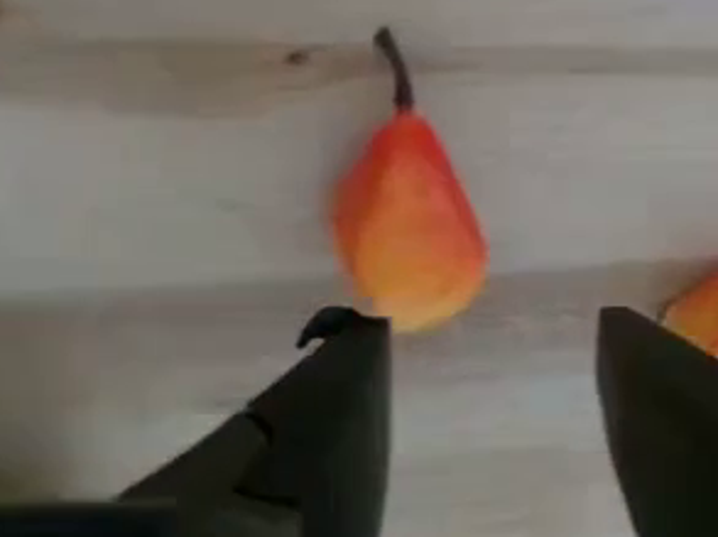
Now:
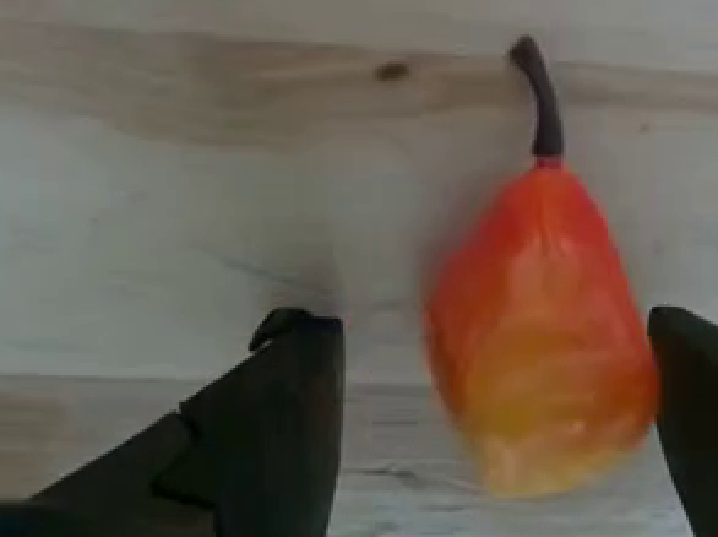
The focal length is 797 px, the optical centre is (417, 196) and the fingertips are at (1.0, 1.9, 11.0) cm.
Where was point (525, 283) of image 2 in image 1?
[392, 184]
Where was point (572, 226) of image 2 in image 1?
[423, 153]
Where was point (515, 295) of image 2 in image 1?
[387, 193]
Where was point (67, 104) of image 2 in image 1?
[74, 96]
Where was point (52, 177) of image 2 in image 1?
[66, 148]
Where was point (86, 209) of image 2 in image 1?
[91, 171]
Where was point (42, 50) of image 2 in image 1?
[54, 59]
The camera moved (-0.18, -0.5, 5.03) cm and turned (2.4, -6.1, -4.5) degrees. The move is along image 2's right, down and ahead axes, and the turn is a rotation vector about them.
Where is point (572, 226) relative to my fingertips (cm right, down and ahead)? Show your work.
Same point in image 1: (423, 153)
Lens distortion: small
Corrected for the turn = (423, 153) rotated by (-2.4, 6.1, 4.5) degrees = (510, 190)
Disparity in x = 510 - 572 = -62 px
Pixels from centre = 510 - 417 = 93 px
Depth = (focal length * move right - pixels from centre * move ahead) / disparity = (797 * (-0.18) - 93 * 5.03) / (-62) = (-143.46 - 467.79) / (-62) = -611.25 / (-62) = 9.9 cm
Right of the camera = (x - centre x) * depth / focal length = (572 - 417) * 9.9 / 797 = 1.9 cm
Down from the camera = (y - centre y) * depth / focal length = (226 - 196) * 9.9 / 797 = 0.4 cm
From the fingertips = (right, down, depth) - fingertips = (1.9, 0.4, 9.9) - (1.0, 1.9, 11.0) = (0.9, -1.5, -1.1) cm
Between the fingers? no
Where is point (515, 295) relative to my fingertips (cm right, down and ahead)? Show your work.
Same point in image 1: (387, 193)
Lens distortion: small
Corrected for the turn = (387, 193) rotated by (-2.4, 6.1, 4.5) degrees = (471, 227)
Disparity in y = 227 - 295 = -68 px
Pixels from centre = 227 - 196 = 31 px
Depth = (focal length * move down - pixels from centre * move ahead) / disparity = (797 * (-0.5) - 31 * 5.03) / (-68) = (-398.5 - 155.93) / (-68) = -554.43 / (-68) = 8.2 cm
Right of the camera = (x - centre x) * depth / focal length = (515 - 417) * 8.2 / 797 = 1.0 cm
Down from the camera = (y - centre y) * depth / focal length = (295 - 196) * 8.2 / 797 = 1.0 cm
From the fingertips = (right, down, depth) - fingertips = (1.0, 1.0, 8.2) - (1.0, 1.9, 11.0) = (0.0, -0.9, -2.8) cm
Between the fingers? maybe
